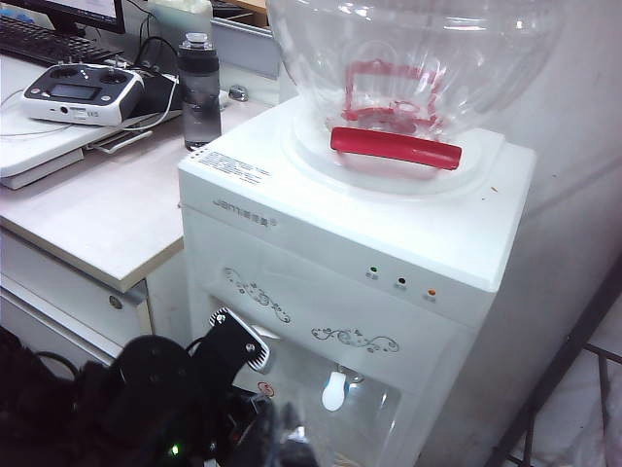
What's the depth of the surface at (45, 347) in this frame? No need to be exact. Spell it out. Eighty-six centimetres.
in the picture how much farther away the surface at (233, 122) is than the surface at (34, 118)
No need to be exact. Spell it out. Twenty-two centimetres.
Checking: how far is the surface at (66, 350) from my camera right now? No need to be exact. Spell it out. Eighty centimetres.
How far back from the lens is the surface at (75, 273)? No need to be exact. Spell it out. Sixty-five centimetres.
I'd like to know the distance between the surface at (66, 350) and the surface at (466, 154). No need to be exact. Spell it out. Seventy-six centimetres.
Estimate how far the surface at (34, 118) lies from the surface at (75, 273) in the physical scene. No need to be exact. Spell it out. Thirty-two centimetres.
